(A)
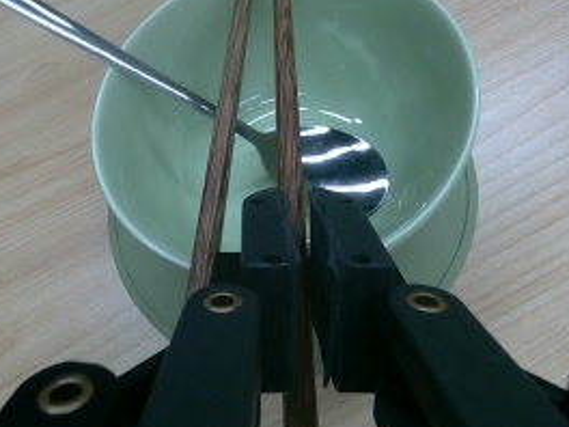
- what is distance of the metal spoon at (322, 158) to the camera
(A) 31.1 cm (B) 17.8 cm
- B
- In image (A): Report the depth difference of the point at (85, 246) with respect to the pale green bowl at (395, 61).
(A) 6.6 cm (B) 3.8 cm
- B
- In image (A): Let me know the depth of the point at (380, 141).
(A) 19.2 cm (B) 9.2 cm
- A
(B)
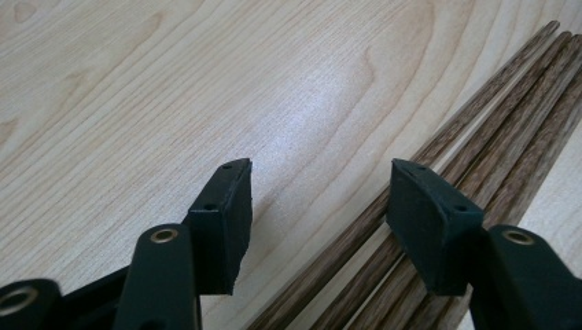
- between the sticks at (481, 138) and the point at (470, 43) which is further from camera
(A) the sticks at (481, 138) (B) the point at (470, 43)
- B
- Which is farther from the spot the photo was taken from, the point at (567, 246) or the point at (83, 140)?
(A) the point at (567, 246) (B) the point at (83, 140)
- B
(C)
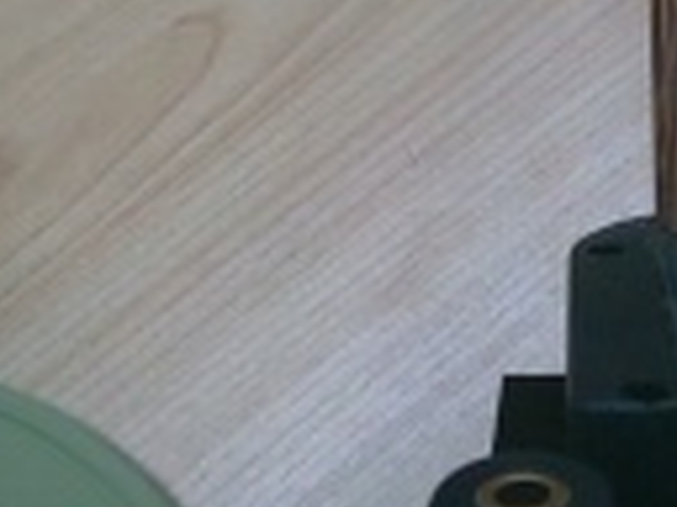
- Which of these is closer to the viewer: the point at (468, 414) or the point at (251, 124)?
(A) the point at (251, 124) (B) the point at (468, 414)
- B
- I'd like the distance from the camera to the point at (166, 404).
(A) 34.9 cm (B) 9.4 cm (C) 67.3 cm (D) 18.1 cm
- D
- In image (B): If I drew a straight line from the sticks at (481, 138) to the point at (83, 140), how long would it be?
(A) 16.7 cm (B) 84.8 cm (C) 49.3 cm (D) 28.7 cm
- A
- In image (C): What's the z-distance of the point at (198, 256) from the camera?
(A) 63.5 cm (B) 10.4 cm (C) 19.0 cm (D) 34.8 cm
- C
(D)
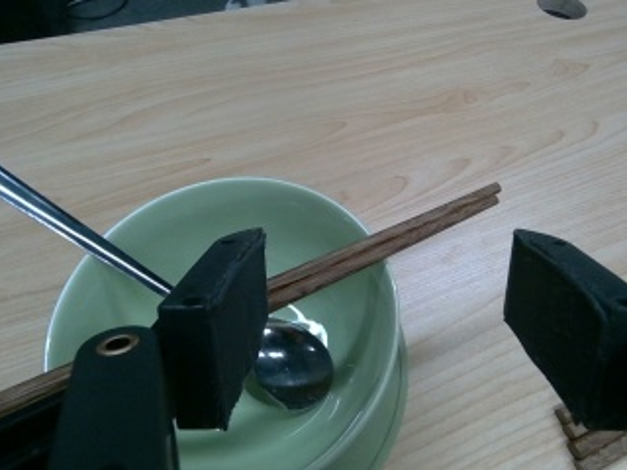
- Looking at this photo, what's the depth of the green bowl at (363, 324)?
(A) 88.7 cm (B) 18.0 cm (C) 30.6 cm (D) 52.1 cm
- B
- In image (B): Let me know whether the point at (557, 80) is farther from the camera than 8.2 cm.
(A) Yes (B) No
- A
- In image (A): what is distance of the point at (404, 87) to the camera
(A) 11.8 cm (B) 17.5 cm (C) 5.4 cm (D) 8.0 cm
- B
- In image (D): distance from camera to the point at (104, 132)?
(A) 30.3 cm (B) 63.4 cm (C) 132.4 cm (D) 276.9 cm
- A
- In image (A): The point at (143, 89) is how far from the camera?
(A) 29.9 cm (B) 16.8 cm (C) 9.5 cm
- B
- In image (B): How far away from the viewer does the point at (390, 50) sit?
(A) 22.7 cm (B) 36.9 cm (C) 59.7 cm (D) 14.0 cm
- D
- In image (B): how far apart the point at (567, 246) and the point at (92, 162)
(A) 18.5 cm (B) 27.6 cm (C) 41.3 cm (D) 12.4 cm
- A
